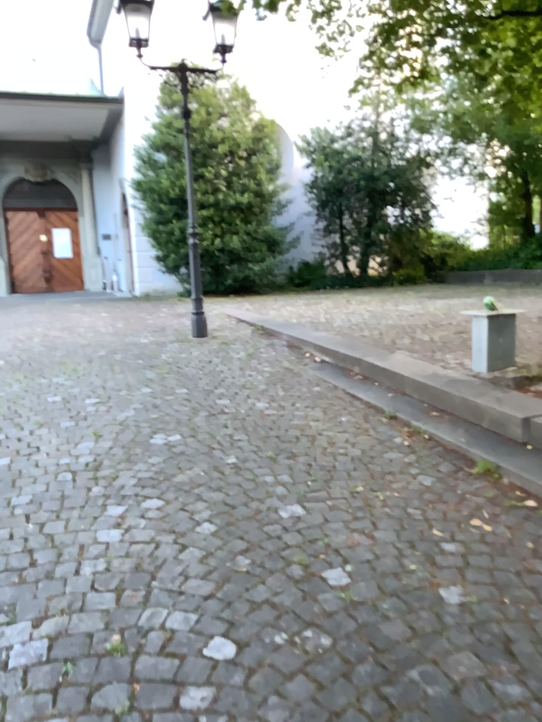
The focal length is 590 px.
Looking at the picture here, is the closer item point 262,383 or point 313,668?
point 313,668

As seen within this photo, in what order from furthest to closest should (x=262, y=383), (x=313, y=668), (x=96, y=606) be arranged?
(x=262, y=383) > (x=96, y=606) > (x=313, y=668)

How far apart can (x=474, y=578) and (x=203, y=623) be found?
963mm

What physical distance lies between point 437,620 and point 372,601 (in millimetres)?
217

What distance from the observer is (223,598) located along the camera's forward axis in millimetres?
2016

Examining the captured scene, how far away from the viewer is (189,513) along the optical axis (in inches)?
103

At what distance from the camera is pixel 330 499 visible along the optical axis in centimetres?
276

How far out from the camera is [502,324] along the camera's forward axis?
416 cm

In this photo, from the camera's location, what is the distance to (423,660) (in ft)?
5.58

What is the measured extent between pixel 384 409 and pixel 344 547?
1.94 metres

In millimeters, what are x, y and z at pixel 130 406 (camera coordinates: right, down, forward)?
(-1014, 385, 4301)

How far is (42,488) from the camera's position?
293cm

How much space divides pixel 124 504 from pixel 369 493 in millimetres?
1145

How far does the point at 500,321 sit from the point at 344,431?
1.42 meters

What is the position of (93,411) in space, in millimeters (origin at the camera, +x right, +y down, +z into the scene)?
(-1242, 413, 4176)

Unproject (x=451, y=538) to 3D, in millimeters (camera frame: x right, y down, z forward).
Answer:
(729, 745, 2381)

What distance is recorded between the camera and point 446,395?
3.88 m

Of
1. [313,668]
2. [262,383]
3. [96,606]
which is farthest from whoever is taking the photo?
[262,383]

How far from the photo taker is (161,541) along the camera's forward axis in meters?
2.38

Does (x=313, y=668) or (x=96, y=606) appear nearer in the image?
(x=313, y=668)

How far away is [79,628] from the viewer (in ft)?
6.14

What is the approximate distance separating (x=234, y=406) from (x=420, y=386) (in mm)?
1324
